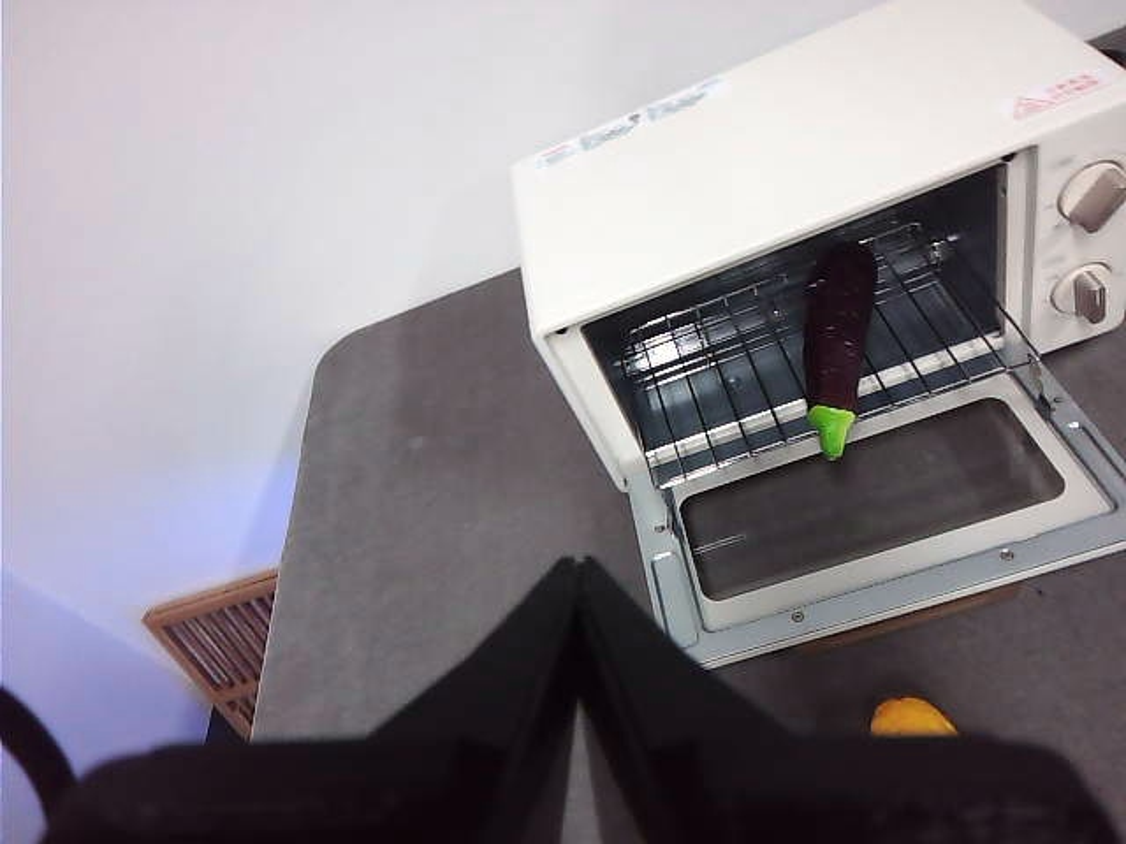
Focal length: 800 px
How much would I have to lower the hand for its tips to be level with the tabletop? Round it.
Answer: ~40 centimeters
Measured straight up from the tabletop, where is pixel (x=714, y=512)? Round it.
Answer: ~0 centimeters
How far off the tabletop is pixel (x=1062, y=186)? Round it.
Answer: ~17 centimeters
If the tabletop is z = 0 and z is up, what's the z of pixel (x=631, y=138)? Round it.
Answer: ~21 centimeters
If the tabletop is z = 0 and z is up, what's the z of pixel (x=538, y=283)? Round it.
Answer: ~21 centimeters
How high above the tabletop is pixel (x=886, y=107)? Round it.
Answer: ~21 centimeters
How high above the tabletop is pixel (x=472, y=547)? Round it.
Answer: ~0 centimeters
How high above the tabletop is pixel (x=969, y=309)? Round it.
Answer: ~6 centimeters
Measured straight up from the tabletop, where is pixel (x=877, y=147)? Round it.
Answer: ~21 centimeters
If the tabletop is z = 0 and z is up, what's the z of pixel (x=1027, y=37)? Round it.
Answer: ~21 centimeters
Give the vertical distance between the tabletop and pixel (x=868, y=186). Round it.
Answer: ~21 centimeters
